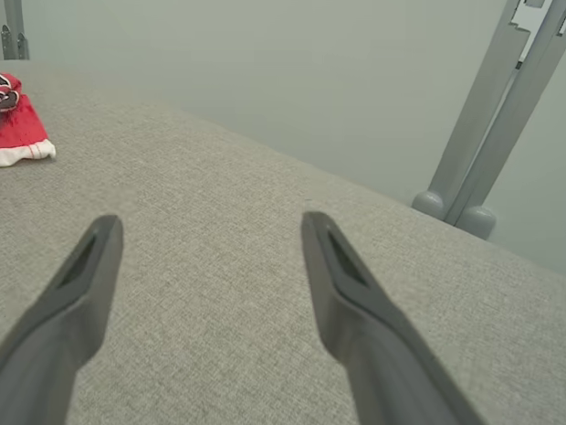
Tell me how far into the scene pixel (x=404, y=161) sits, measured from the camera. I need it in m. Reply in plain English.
I'd estimate 0.677 m.
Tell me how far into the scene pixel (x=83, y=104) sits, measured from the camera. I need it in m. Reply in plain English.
I'd estimate 0.411 m.
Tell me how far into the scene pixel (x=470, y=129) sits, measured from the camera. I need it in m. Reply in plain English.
I'd estimate 0.623 m.
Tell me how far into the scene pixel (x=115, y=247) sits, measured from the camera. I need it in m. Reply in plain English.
I'd estimate 0.094 m.
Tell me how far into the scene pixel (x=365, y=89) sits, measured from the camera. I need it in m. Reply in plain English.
I'd estimate 0.656 m.
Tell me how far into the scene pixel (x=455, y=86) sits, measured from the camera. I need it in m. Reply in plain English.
I'd estimate 0.604 m.
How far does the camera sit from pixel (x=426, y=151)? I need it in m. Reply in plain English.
The depth is 0.656 m.
